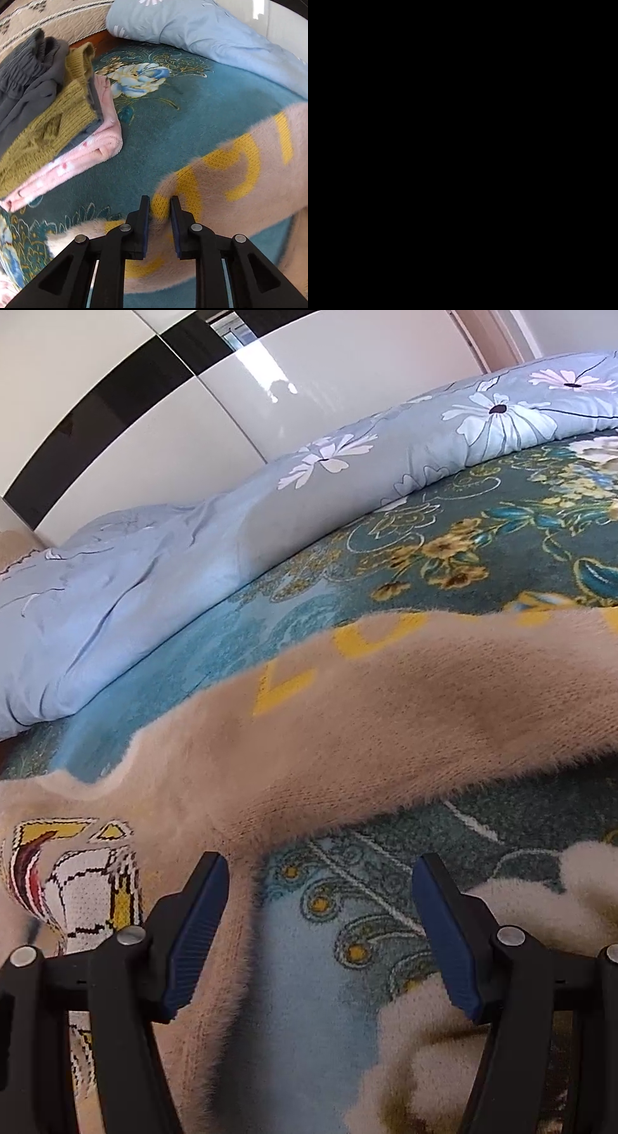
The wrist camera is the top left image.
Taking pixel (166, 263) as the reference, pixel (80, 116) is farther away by 1.3 inches.
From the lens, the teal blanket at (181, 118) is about 9.4 inches away.
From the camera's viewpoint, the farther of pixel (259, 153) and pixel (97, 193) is pixel (97, 193).
